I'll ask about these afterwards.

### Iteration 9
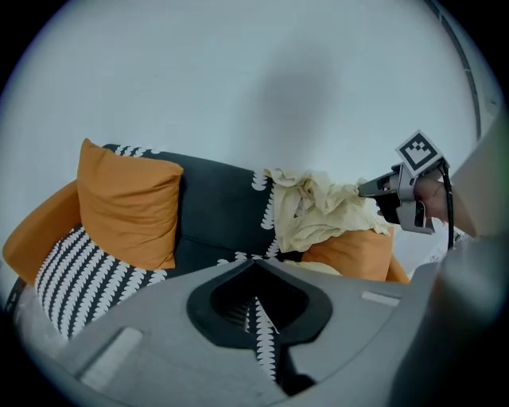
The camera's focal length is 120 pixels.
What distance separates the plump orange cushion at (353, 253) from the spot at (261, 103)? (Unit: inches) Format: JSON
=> {"result_in": 21.1}

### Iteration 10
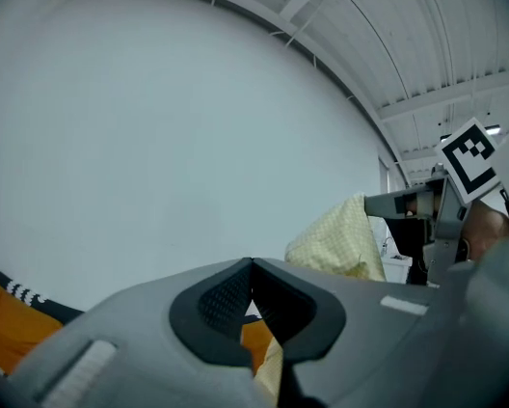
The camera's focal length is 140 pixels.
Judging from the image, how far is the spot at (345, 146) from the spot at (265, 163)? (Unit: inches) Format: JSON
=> {"result_in": 40.1}
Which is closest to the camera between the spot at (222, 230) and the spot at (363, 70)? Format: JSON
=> {"result": "spot at (222, 230)"}
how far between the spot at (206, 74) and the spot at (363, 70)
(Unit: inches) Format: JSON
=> {"result_in": 71.8}
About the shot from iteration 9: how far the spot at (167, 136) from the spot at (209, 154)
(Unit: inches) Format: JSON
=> {"result_in": 6.7}
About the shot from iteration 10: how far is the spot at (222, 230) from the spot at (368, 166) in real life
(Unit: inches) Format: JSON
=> {"result_in": 75.9}
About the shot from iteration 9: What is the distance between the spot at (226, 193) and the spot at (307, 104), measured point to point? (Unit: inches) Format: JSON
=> {"result_in": 14.9}
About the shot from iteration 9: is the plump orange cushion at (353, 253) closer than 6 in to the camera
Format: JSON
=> {"result": false}
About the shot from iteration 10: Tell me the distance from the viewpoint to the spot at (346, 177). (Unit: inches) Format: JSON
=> {"result_in": 47.2}
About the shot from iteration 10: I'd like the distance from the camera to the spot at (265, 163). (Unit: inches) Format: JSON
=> {"result_in": 29.3}
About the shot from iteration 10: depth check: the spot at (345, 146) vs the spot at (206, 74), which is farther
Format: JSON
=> {"result": "spot at (345, 146)"}
